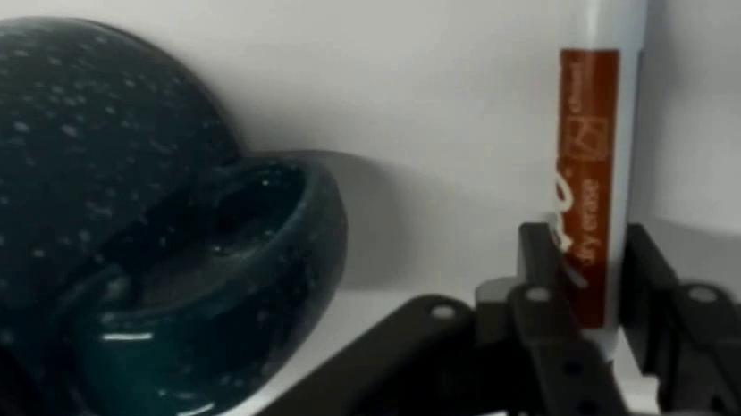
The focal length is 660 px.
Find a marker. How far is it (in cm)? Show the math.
Pixel: (593, 138)
Edges: (556, 155), (631, 162)
Size in pixels = √((631 − 556)² + (162 − 155)²) = 75 px
Real size ≈ 1.7 cm
Depth = focal length × real size ÷ size in pixels = 660 × 1.7 ÷ 75 = 15.0 cm
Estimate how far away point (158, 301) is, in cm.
12.1
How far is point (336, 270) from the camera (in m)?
0.155
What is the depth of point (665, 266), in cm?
14.3
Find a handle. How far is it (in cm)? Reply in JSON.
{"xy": [277, 330], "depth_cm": 13.2}
